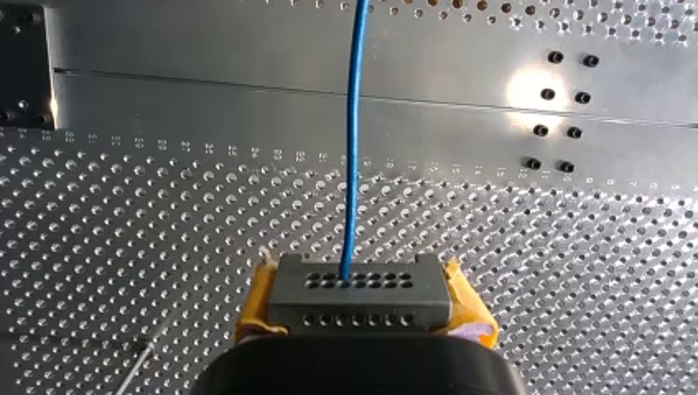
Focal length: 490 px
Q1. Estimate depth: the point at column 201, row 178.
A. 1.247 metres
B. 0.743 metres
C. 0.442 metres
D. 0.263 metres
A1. C. 0.442 metres

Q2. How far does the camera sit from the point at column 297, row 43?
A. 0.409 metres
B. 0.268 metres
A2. A. 0.409 metres

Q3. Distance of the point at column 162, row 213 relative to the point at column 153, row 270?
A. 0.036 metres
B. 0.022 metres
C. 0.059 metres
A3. C. 0.059 metres

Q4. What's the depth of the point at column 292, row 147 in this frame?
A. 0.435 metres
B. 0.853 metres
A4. A. 0.435 metres

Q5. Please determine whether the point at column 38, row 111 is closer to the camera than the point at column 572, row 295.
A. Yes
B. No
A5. A. Yes

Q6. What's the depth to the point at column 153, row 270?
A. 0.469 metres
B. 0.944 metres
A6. A. 0.469 metres

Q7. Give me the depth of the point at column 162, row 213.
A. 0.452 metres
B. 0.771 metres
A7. A. 0.452 metres

